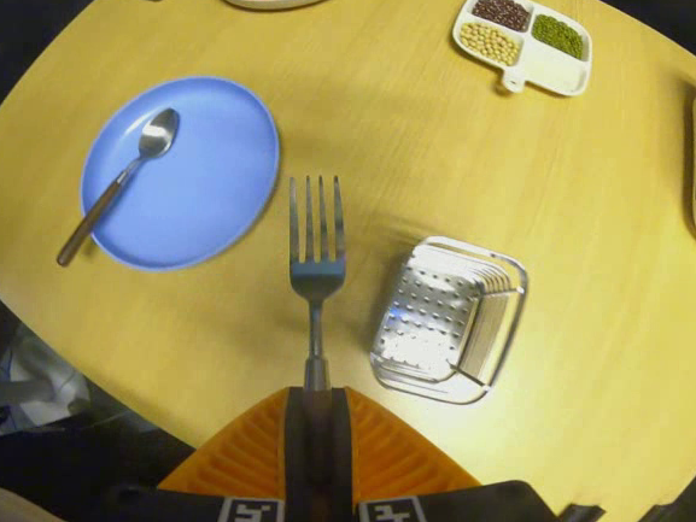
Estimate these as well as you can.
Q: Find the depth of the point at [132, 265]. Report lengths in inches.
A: 11.8
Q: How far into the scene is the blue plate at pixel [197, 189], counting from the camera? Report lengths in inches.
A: 12.9
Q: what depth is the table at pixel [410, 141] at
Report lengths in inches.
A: 13.1
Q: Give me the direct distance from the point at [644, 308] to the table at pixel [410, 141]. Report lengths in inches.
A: 11.3
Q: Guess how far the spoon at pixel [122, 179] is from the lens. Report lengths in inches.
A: 12.5
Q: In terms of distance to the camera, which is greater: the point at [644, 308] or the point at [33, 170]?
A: point at [33, 170]
